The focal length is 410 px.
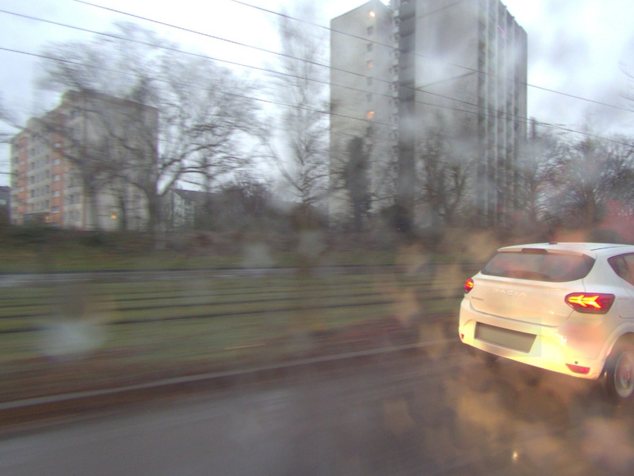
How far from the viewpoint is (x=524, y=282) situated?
343 centimetres

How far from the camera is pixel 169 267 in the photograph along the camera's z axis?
2133 cm

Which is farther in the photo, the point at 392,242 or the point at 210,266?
the point at 392,242

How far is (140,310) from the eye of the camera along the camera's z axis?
7842 millimetres

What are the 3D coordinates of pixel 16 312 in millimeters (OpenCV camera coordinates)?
(-5403, 1288, 7633)

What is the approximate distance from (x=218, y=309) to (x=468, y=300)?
544 centimetres

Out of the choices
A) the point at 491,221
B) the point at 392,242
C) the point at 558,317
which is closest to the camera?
the point at 558,317

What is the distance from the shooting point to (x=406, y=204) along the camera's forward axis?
35.2 meters

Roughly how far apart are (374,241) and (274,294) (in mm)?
22256

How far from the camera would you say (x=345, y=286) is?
40.1 feet

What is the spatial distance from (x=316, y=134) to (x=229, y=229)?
22.8 m

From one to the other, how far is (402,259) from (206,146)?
15.6m

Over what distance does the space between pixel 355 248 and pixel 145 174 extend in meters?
18.9

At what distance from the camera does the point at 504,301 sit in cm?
347

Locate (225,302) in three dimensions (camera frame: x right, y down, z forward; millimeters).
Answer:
(-1931, 1318, 8794)

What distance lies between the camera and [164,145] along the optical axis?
118ft

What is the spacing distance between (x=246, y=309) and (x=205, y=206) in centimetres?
2258

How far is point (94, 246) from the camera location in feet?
75.6

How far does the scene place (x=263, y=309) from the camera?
7.97m

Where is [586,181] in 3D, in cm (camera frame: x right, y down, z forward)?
(1684, -338, 2464)

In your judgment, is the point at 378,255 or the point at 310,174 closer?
the point at 310,174

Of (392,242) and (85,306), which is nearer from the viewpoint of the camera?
(85,306)

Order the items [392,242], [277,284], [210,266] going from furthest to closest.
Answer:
[392,242], [210,266], [277,284]
